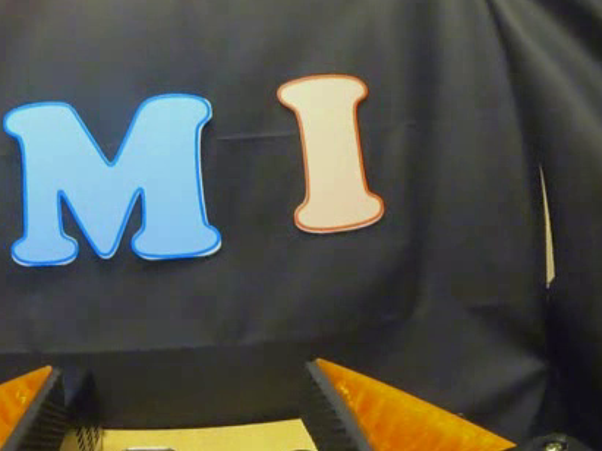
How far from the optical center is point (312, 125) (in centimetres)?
74.7

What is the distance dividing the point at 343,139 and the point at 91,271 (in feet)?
1.526

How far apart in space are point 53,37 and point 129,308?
52.0cm

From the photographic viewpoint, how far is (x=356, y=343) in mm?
769

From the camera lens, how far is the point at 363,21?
0.779m

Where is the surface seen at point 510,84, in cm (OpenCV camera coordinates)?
(42.1, -28.5, 81.2)

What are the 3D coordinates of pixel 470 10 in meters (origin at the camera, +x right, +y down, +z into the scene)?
(0.368, -0.456, 0.809)

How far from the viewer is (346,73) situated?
76.5 centimetres

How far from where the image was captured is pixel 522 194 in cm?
82.1

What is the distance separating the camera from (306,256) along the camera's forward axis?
2.442 feet

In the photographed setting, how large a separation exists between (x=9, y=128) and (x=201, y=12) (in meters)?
0.388

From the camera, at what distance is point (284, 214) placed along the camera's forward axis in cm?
73.5

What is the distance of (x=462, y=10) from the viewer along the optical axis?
0.809 meters

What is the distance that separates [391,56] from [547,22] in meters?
0.324

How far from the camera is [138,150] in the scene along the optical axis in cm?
66.9

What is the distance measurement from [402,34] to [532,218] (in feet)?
1.495

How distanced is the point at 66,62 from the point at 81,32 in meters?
0.065

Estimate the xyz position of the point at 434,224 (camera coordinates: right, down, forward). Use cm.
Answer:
(23.5, 0.3, 80.2)
